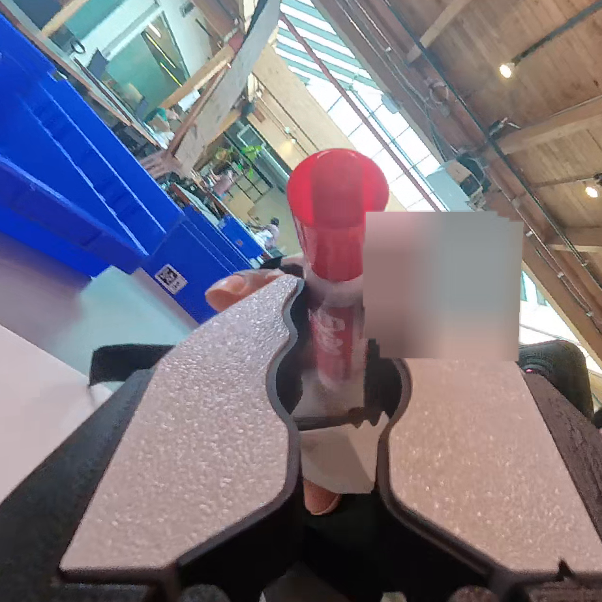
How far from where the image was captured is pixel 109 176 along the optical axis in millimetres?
544

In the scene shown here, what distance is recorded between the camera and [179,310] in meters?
0.68

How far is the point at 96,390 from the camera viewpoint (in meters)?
0.33

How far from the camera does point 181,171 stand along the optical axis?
1246 millimetres

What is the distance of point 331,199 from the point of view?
100 mm

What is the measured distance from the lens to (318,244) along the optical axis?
0.11 meters

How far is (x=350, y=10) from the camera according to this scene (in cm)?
498.4

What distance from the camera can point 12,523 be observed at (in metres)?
0.07

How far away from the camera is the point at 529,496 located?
69 millimetres
